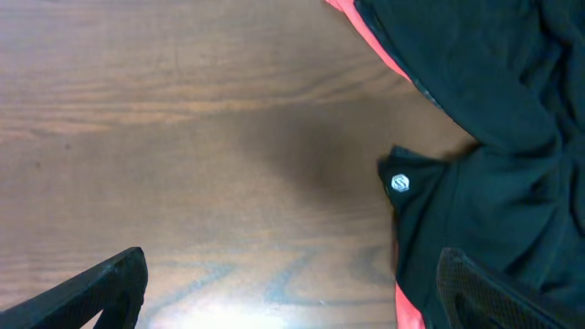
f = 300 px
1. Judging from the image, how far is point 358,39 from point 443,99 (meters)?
0.138
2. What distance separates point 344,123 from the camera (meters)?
0.364
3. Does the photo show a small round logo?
yes
